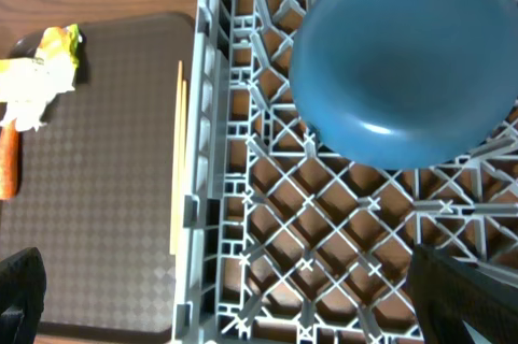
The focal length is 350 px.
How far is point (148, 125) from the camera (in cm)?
45.0
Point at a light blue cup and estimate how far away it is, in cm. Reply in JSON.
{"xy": [409, 57], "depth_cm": 27.7}
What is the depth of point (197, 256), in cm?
32.9
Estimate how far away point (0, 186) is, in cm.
46.8
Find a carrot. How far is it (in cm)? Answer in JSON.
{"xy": [4, 175], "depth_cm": 47.0}
